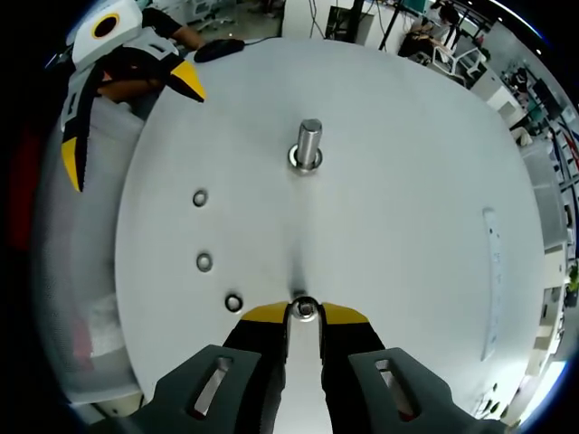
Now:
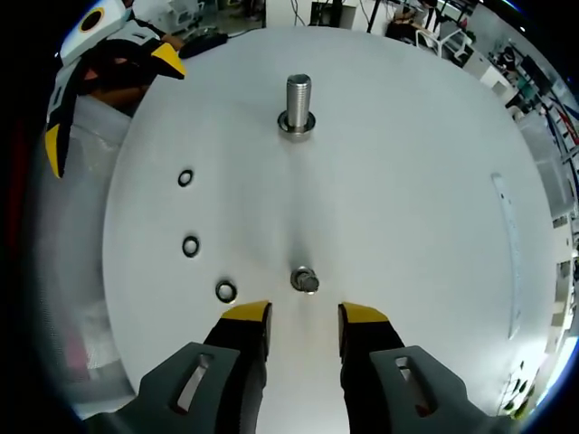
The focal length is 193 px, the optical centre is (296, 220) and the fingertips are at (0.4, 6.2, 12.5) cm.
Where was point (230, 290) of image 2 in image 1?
[237, 302]
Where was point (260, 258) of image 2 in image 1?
[265, 275]
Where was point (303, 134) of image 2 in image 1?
[310, 171]
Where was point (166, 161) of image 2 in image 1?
[181, 178]
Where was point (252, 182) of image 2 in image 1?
[261, 210]
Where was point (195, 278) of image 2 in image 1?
[207, 289]
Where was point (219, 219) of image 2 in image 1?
[230, 241]
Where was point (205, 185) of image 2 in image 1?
[218, 207]
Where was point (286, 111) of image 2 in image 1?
[296, 146]
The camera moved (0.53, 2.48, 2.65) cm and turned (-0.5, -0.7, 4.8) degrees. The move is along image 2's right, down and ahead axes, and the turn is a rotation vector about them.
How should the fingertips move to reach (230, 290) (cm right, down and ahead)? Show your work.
In image 1: (237, 302)
Lens distortion: small
Corrected for the turn = (237, 302) rotated by (0.5, 0.7, -4.8) degrees = (247, 304)
Disparity in x = 247 - 230 = 17 px
Pixels from centre = 247 - 296 = -49 px
Depth = (focal length · move right - pixels from centre · move ahead) / disparity = (193 · 0.53 - (-49) · 2.65) / 17 = (102.29 - (-129.85)) / 17 = 232.14 / 17 = 13.7 cm
Right of the camera ≈ -5.1 cm
Down from the camera ≈ 5.4 cm
Offset = (right, down, depth) - fingertips = (-5.1, 5.4, 13.7) - (0.4, 6.2, 12.5) = (-5.5, -0.8, 1.2) cm
If I closed now, would that point be between the fingertips? no
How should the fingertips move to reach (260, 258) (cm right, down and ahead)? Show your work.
In image 1: (265, 275)
Lens distortion: too large to triangulate
Depth ≈ 14.6 cm
Right of the camera = (x - centre x) · depth / focal length = (260 - 296) · 14.6 / 193 = -2.7 cm
Down from the camera = (y - centre y) · depth / focal length = (258 - 220) · 14.6 / 193 = 2.9 cm
Offset = (right, down, depth) - fingertips = (-2.7, 2.9, 14.6) - (0.4, 6.2, 12.5) = (-3.1, -3.3, 2.1) cm
If I closed now, would that point be between the fingertips? no
